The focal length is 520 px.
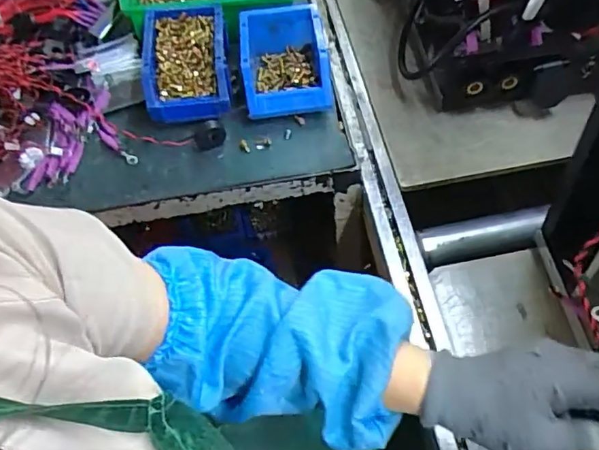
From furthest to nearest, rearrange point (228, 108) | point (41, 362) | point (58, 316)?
point (228, 108) > point (58, 316) > point (41, 362)

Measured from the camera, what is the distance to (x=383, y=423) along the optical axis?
0.388 metres

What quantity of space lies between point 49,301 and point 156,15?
0.566 meters

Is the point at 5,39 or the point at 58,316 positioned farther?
the point at 5,39

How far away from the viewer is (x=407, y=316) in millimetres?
376

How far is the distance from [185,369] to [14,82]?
0.481m

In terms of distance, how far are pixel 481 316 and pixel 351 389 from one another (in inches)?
9.51

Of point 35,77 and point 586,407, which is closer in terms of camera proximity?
point 586,407

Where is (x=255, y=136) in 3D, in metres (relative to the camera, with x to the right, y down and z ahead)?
(-0.055, -0.113, 0.666)

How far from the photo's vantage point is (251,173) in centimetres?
63.4

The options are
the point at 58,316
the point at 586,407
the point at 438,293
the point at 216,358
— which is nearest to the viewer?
the point at 58,316

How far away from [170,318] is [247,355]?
0.215ft

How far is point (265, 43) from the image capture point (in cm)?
74.1

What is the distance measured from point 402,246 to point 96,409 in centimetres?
41.0

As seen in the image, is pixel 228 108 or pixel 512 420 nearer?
pixel 512 420

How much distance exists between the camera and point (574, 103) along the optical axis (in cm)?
65.4

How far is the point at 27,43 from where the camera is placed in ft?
2.521

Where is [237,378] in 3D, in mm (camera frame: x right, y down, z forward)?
(-45, 113, 395)

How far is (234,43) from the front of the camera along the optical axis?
74.8 centimetres

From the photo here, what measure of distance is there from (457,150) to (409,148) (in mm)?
63

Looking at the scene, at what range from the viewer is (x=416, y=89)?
0.698 m

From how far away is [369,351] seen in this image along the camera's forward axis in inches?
14.25

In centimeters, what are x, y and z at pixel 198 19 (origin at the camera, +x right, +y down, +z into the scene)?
(-13.7, -28.1, 71.1)
